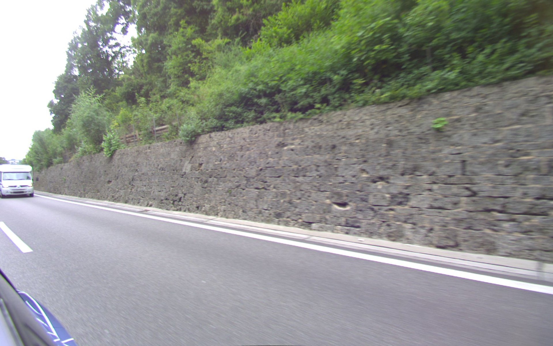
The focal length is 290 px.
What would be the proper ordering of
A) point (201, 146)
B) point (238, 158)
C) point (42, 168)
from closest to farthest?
point (238, 158) < point (201, 146) < point (42, 168)

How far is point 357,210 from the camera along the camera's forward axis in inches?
256

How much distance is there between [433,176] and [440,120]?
3.75 ft

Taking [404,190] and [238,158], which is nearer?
[404,190]

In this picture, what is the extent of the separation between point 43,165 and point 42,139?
513 centimetres

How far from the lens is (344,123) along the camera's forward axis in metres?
7.35

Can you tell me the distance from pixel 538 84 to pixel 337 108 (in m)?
4.06

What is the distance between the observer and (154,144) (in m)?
14.3

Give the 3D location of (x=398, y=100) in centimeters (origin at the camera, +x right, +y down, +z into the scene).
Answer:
(289, -159, 658)

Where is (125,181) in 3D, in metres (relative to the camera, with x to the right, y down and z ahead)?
(-8.02, 0.51, 15.67)

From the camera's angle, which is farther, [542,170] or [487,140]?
[487,140]

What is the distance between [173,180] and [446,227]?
1023 cm

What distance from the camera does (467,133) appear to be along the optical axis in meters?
5.46

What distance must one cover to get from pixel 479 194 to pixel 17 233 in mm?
11039

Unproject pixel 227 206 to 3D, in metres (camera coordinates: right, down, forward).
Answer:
(-1.50, 1.12, 9.53)

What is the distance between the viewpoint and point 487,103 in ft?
17.7

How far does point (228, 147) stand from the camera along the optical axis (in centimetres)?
1028

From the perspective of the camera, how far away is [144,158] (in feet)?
48.2

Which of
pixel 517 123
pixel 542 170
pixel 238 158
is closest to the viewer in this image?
pixel 542 170

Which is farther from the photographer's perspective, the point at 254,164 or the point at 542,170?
the point at 254,164

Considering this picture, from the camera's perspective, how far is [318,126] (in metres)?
7.83

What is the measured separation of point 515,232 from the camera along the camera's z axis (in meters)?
4.69

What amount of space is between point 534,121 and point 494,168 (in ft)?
3.11
